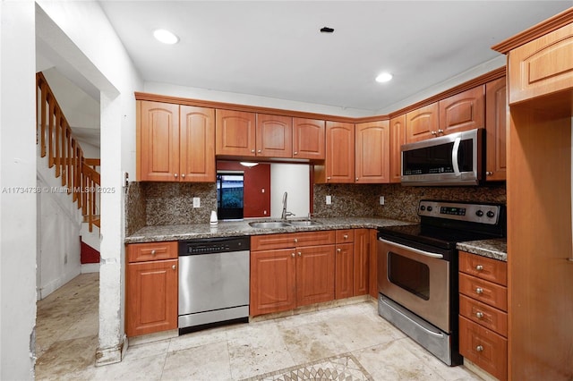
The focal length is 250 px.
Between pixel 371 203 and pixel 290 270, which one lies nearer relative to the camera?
pixel 290 270

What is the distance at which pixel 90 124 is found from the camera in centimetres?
340

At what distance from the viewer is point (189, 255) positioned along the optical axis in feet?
7.03

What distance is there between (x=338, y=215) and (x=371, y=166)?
0.78 m

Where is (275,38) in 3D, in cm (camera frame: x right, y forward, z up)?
(-8, 187, 114)

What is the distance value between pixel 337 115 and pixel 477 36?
62.1 inches

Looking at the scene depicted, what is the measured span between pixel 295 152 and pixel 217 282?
5.08ft

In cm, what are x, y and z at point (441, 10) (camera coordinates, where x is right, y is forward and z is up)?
(98, 157, 113)

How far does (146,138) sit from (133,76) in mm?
548

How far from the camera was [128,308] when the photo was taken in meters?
2.01

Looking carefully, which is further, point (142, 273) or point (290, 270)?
point (290, 270)

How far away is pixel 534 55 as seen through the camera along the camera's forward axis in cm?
133

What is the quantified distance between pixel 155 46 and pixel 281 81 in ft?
3.86

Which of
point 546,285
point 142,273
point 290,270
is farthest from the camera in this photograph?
point 290,270

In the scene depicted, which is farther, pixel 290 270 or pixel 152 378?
pixel 290 270

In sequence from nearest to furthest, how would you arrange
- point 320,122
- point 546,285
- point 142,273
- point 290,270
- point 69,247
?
point 546,285 → point 142,273 → point 290,270 → point 320,122 → point 69,247

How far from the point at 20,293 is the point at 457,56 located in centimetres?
307

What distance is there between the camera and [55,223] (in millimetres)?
3150

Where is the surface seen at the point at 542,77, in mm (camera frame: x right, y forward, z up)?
(1329, 1299, 589)

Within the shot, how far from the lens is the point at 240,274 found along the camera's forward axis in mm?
2297

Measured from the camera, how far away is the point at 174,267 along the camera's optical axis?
2102mm

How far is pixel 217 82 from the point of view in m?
2.63

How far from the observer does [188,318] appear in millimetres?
2154
